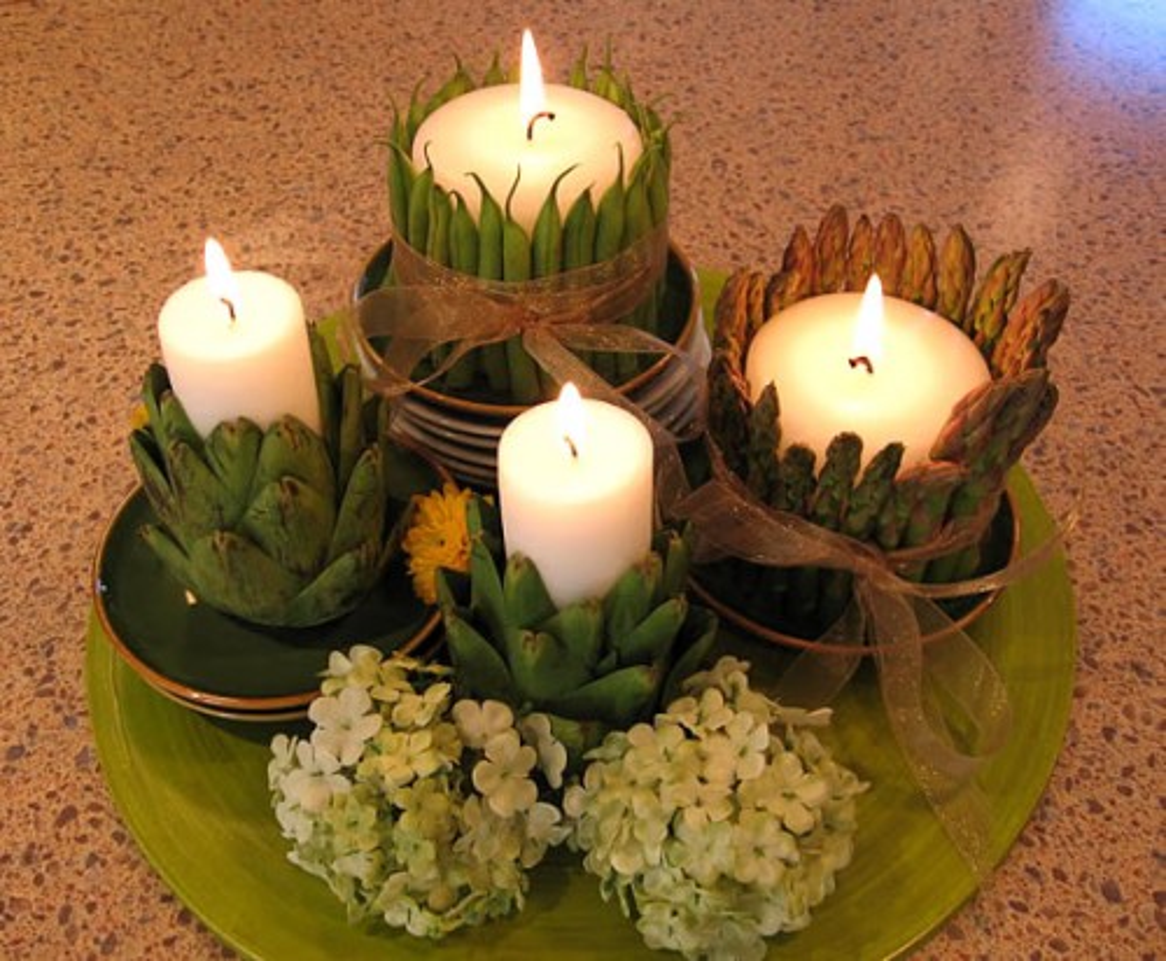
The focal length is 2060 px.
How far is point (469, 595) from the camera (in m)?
0.801
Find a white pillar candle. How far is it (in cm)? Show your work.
Pixel: (857, 386)
Endpoints: (747, 362), (985, 381)
Size in pixels = √((985 - 747)² + (381 - 362)²) = 239 px
Real size ≈ 9.5 cm
Depth = focal length · real size / size in pixels = 2060 · 9.5 / 239 = 81.9 cm
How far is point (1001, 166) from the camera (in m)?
1.147
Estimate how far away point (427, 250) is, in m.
0.867
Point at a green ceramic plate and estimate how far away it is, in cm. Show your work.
Pixel: (229, 642)
Endpoints: (106, 633), (432, 609)
Size in pixels = √((432 - 106)² + (633 - 609)²) = 327 px
Real size ≈ 13.3 cm
Depth = focal length · real size / size in pixels = 2060 · 13.3 / 327 = 83.8 cm
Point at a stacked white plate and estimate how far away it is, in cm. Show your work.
Pixel: (488, 423)
Endpoints: (395, 432), (707, 362)
Size in pixels = √((707 - 395)² + (432 - 362)²) = 320 px
Real size ≈ 13.9 cm
Depth = focal length · real size / size in pixels = 2060 · 13.9 / 320 = 89.5 cm
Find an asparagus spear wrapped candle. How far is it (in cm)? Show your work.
Pixel: (861, 456)
Endpoints: (754, 614), (973, 250)
Size in pixels = √((973 - 754)² + (614 - 250)²) = 425 px
Real size ≈ 16.8 cm
Depth = focal length · real size / size in pixels = 2060 · 16.8 / 425 = 81.4 cm
